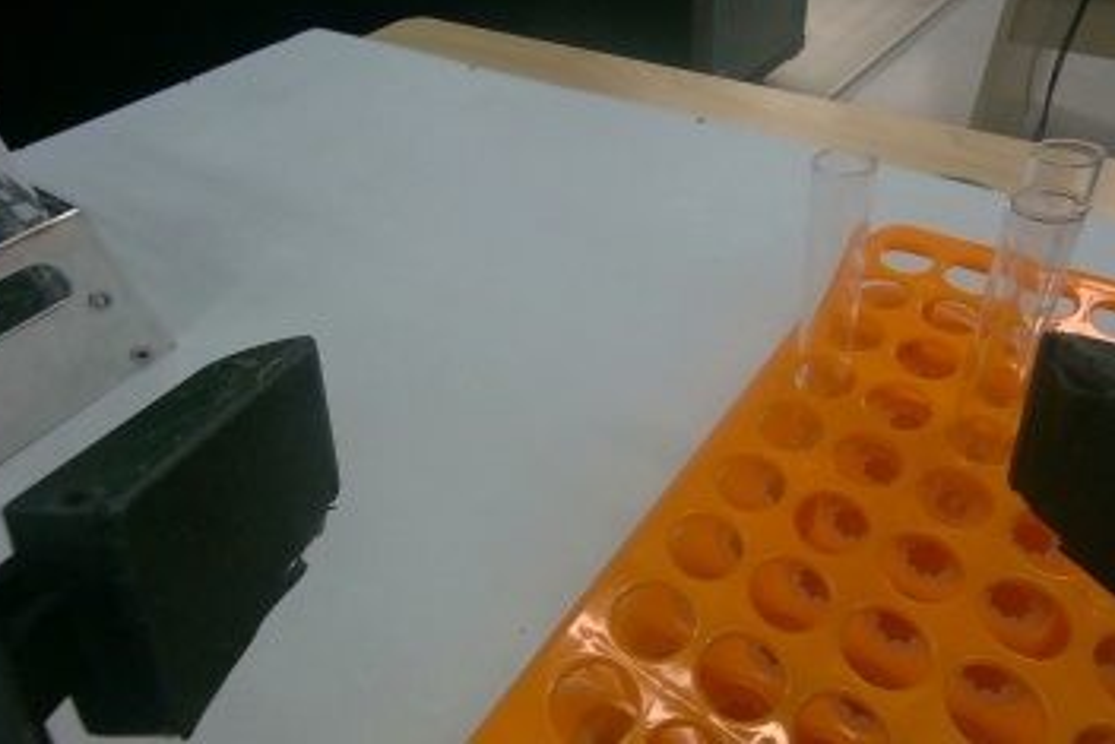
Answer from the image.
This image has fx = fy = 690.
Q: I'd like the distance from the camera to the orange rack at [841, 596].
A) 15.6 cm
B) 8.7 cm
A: A
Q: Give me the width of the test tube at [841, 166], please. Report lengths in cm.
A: 1.5 cm
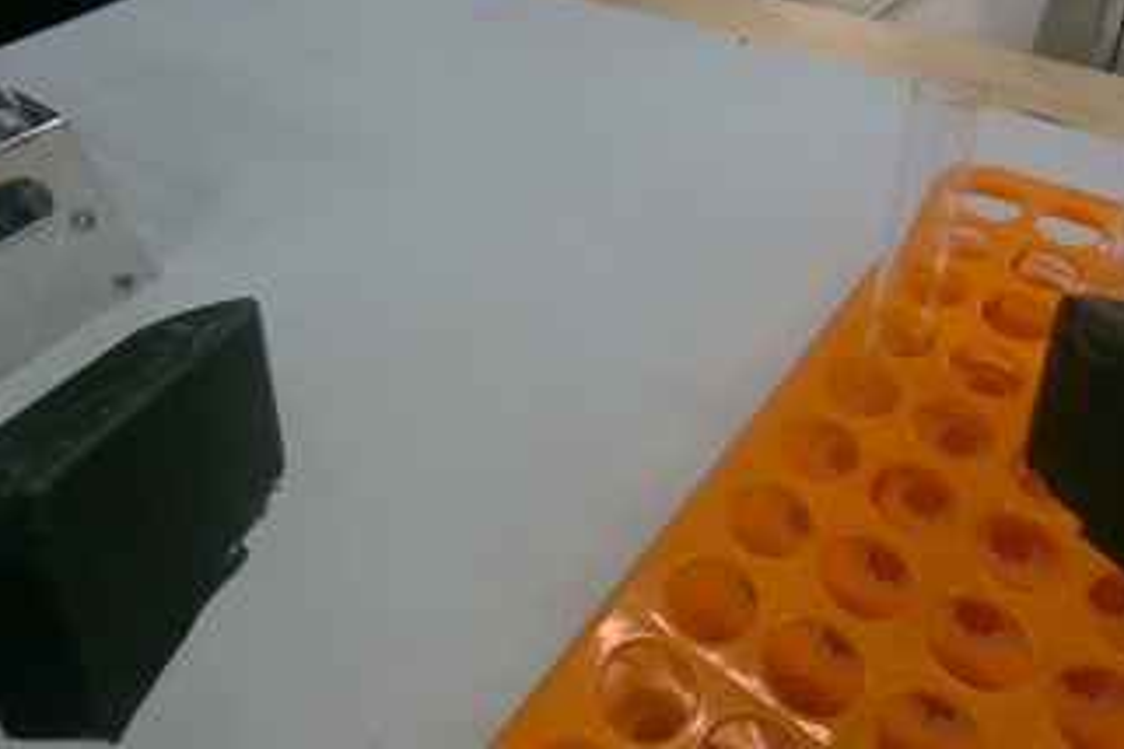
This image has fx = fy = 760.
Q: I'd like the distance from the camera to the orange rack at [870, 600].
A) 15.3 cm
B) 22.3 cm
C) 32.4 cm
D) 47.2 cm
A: A
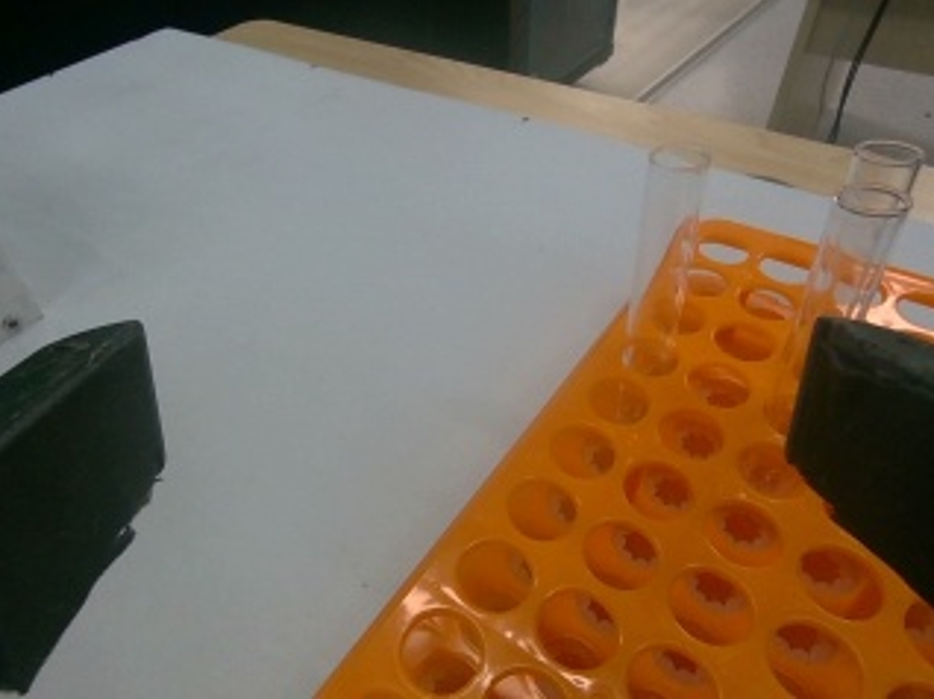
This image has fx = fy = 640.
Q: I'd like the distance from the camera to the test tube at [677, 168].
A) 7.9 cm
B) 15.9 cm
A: B
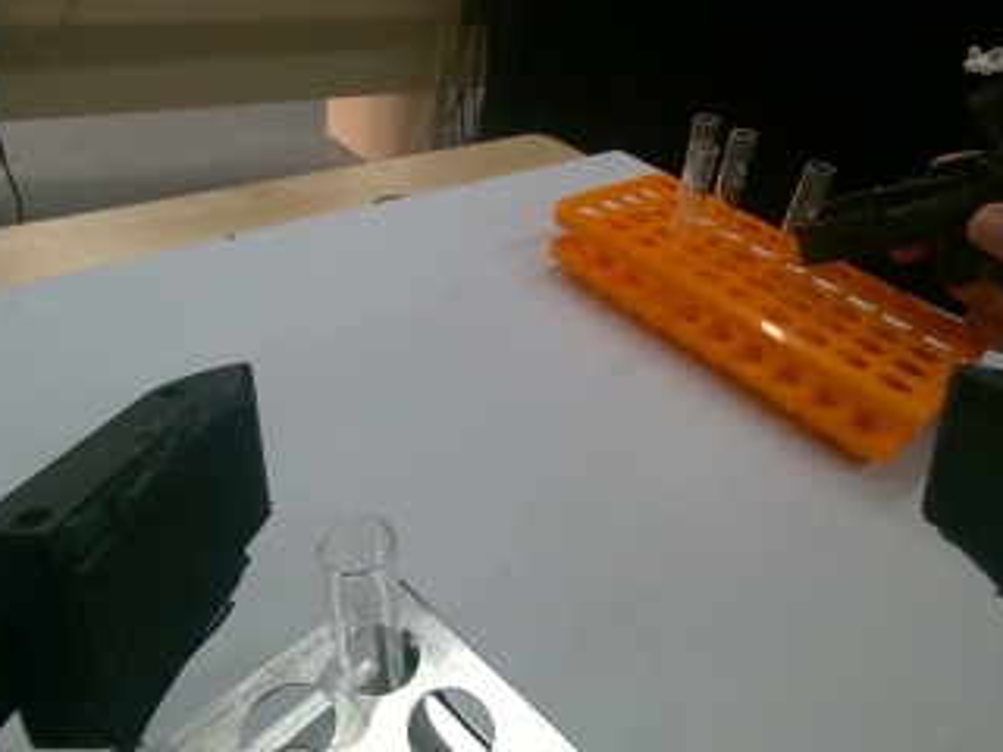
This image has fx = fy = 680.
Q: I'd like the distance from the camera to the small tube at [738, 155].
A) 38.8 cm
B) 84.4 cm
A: A
